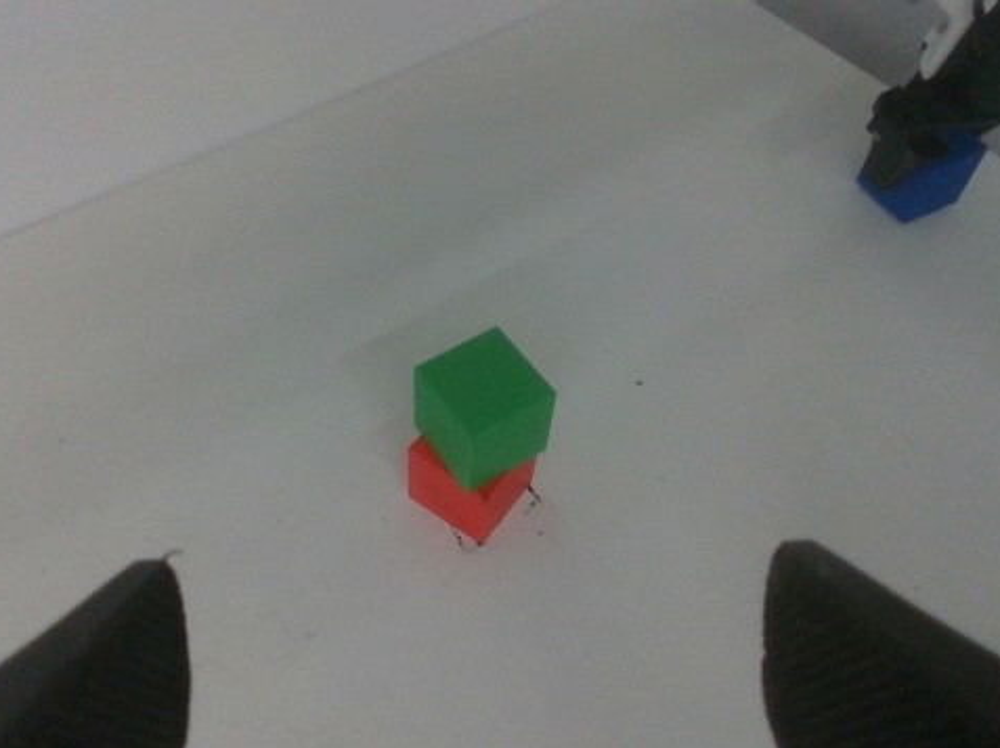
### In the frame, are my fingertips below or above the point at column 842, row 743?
Above.

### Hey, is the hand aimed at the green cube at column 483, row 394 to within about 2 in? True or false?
False.

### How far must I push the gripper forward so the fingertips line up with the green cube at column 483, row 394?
31.8 cm.

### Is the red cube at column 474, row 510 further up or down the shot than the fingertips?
Up.

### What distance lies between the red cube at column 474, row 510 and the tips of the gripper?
38.2 cm.

